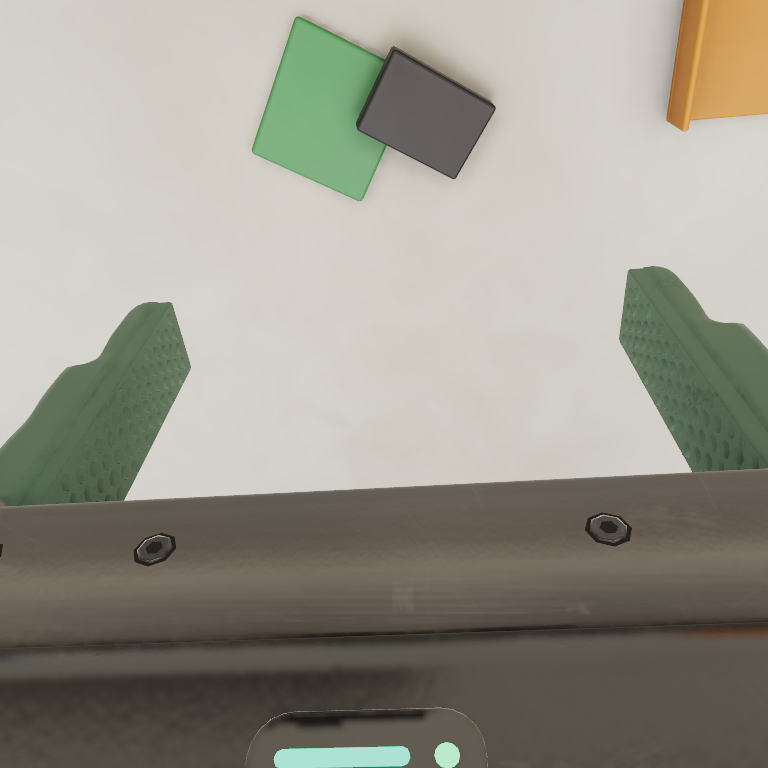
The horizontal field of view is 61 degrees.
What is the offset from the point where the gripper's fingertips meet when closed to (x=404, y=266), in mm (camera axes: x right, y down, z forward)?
(7, -43, 162)

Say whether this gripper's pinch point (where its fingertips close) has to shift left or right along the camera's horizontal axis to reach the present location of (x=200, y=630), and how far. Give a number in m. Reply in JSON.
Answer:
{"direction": "left", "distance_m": 0.022}

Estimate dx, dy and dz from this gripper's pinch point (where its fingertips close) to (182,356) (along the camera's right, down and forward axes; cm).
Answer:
(-5.5, 0.9, 0.3)

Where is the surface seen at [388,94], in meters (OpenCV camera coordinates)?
(0.002, -0.119, 0.267)

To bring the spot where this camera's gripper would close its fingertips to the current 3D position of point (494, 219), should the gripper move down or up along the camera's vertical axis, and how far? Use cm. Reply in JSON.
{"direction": "up", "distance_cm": 6.3}

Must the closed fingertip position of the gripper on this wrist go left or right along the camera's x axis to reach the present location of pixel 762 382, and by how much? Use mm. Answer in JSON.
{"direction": "right", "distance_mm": 61}

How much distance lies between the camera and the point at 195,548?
0.07m

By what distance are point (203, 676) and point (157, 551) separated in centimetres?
1.8

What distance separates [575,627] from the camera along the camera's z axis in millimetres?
63

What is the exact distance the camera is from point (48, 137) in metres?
0.29

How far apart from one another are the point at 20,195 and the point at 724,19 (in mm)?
319

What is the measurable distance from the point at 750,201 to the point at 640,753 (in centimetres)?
31.7

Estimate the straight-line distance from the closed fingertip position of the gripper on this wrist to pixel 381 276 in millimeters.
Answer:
170

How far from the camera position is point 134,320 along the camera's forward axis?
0.499 ft

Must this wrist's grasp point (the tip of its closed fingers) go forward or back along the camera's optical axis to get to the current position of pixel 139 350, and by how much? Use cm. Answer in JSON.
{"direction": "back", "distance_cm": 2.2}

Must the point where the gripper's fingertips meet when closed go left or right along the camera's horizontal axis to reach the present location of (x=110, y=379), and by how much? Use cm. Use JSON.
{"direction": "left", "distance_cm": 5.9}

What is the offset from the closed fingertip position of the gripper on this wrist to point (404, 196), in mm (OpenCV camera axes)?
(6, -73, 143)

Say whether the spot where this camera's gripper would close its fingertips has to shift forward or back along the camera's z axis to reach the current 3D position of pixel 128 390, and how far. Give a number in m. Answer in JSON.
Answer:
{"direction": "back", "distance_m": 0.029}

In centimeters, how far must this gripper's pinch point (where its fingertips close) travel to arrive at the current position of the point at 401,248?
16.5

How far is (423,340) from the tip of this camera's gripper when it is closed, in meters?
0.19
